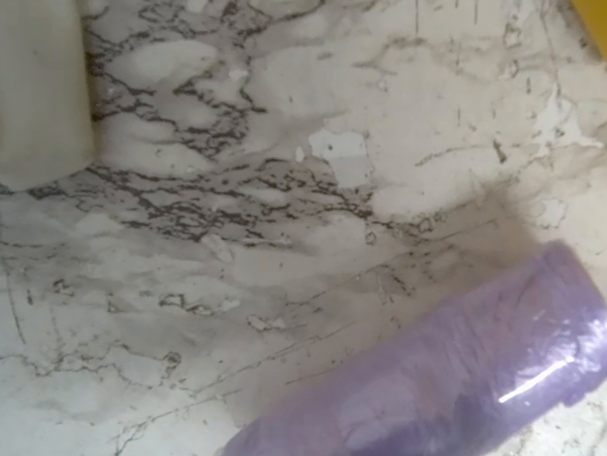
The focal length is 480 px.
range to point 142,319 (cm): 14
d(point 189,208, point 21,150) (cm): 4
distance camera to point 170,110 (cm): 14
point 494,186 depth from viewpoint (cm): 12
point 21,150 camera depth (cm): 13
